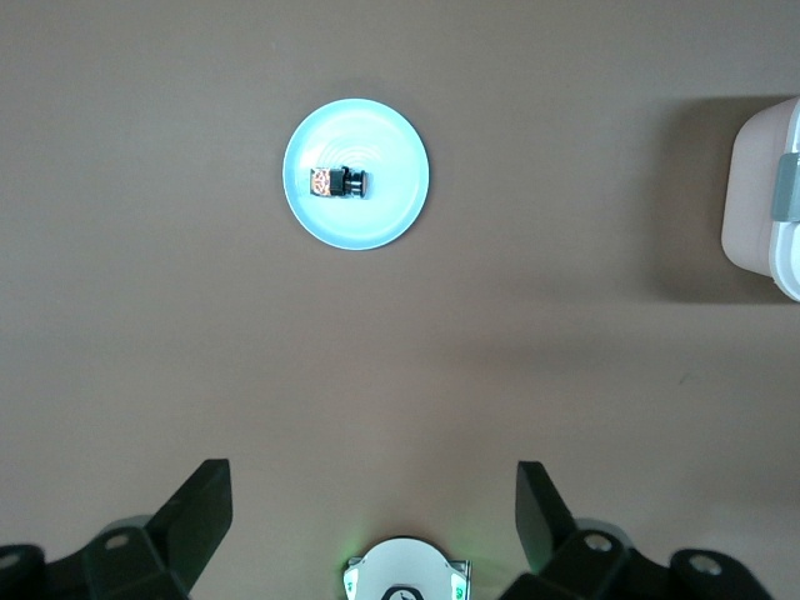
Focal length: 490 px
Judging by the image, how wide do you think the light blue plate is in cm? 18.5 cm
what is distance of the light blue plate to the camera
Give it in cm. 61.3 cm
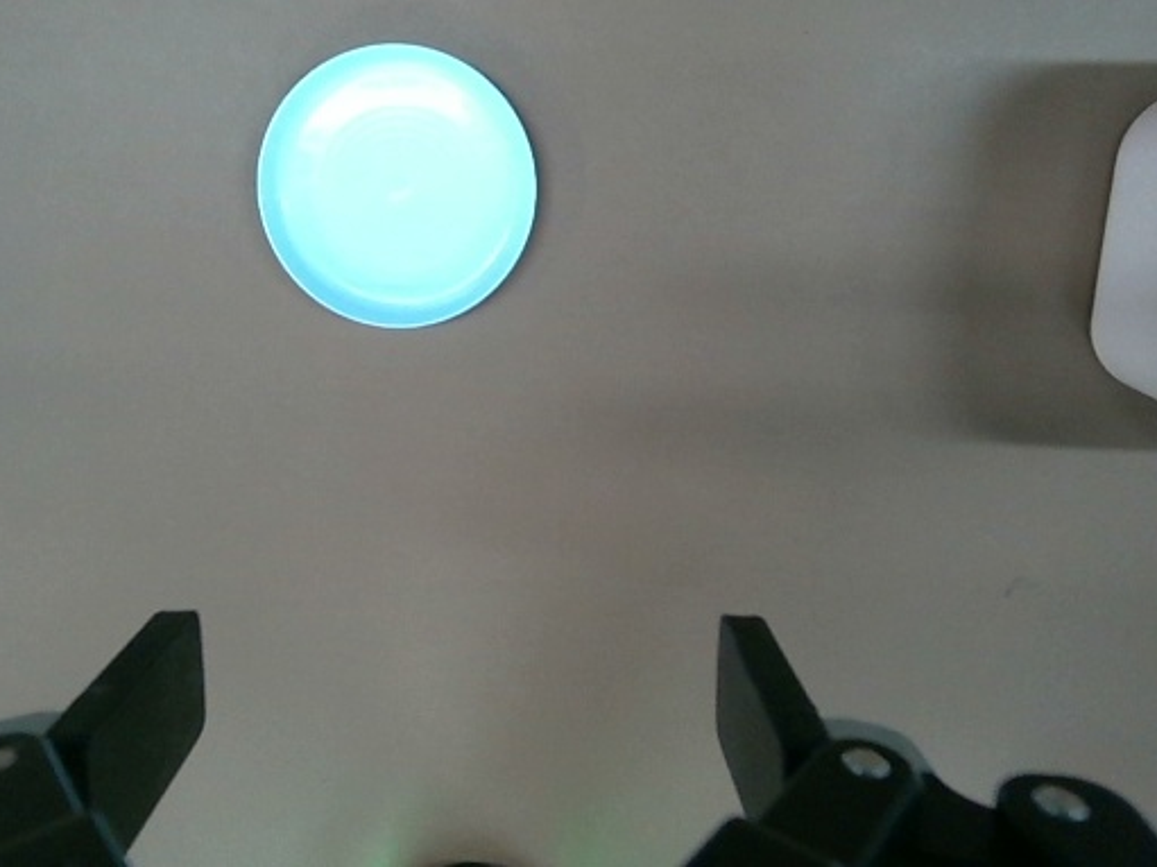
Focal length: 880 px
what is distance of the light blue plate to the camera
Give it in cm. 59.1 cm
